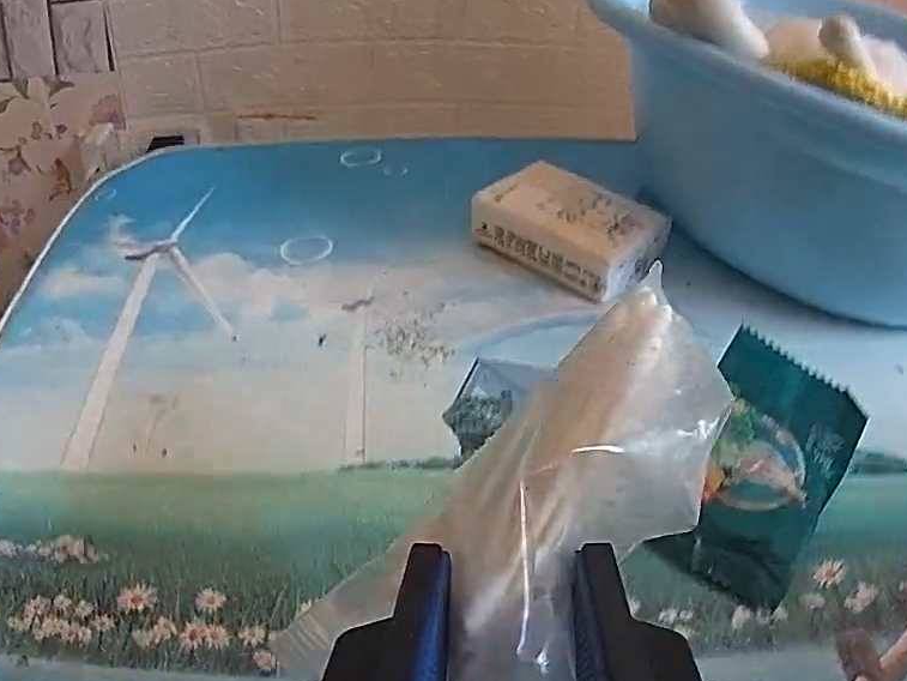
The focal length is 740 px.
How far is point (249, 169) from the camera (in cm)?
32.8
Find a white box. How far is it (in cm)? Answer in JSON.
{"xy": [568, 224], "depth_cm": 26.1}
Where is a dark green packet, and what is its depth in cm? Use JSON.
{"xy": [778, 470], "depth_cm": 19.6}
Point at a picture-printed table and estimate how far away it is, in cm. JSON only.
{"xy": [47, 656], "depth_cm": 14.7}
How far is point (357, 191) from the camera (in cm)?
31.4
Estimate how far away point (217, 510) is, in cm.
18.6
